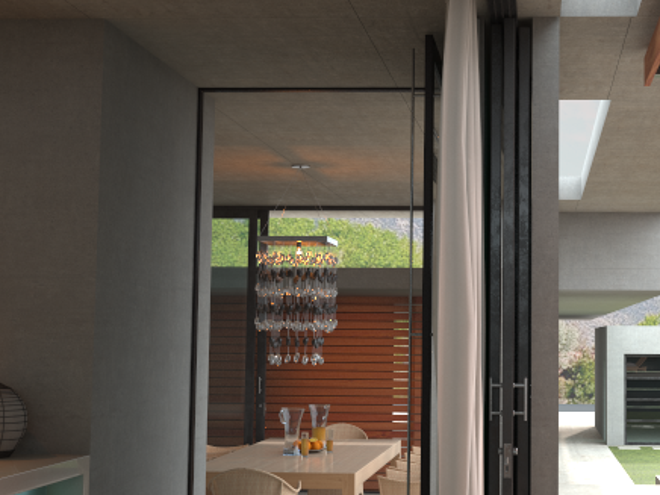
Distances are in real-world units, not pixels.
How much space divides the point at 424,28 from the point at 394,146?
4.05 m

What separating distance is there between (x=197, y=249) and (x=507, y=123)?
2770mm

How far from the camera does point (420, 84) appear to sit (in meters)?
7.90

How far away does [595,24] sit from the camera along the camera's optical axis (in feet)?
20.6

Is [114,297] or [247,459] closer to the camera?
[114,297]

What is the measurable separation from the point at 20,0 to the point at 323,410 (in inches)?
1808

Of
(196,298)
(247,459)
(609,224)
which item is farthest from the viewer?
(609,224)

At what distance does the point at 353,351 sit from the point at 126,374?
40.2 feet

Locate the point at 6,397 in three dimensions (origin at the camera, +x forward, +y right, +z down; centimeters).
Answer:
(616, -143, 66)

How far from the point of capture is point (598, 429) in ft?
115

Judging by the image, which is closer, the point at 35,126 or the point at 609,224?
the point at 35,126

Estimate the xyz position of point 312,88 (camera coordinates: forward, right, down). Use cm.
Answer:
(811, -10, -96)

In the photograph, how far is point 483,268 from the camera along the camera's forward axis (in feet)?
19.9

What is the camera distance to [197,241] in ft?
26.8

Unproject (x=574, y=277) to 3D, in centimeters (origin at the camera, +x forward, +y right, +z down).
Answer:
(1558, 288, 36)

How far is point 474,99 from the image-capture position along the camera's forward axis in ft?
18.8

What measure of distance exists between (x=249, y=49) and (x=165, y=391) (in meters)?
1.97

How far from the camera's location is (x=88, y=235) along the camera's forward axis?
6.42 m

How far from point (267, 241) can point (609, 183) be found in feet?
11.2

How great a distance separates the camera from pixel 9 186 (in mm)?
6495

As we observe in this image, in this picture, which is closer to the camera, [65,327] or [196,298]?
[65,327]

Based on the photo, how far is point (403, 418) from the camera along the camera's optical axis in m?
18.8

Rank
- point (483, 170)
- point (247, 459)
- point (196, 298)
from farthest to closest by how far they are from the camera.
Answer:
point (247, 459)
point (196, 298)
point (483, 170)
